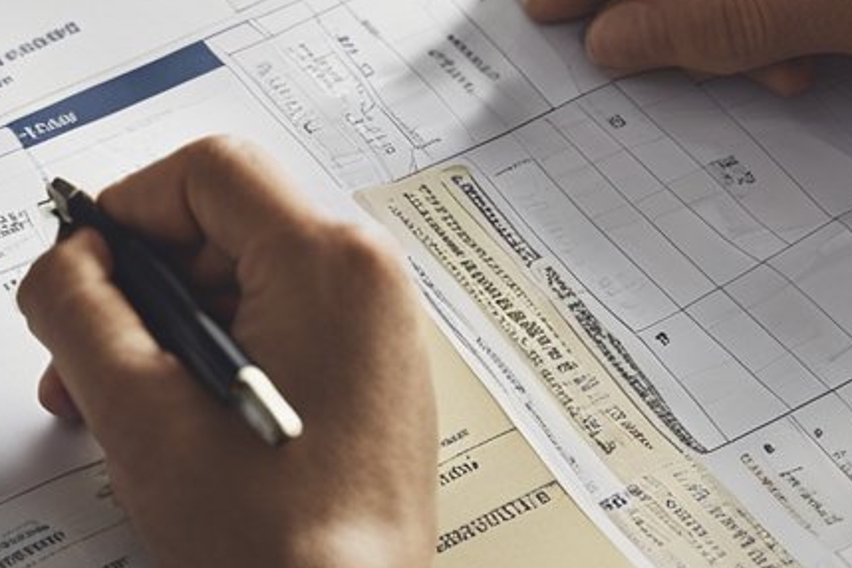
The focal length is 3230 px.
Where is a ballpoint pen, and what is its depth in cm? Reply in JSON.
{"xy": [179, 316], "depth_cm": 80.3}
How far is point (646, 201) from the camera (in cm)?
88.9
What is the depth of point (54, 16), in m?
0.929
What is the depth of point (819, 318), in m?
0.861
